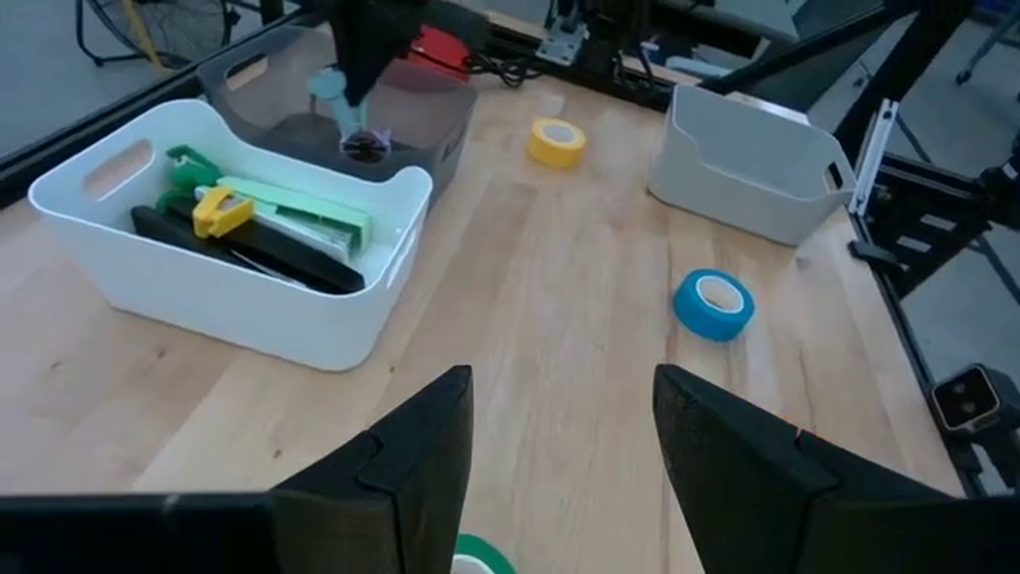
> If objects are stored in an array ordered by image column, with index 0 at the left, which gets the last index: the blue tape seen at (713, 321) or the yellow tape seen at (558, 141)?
The blue tape.
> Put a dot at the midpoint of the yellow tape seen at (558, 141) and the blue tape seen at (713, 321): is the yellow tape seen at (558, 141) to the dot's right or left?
Left.
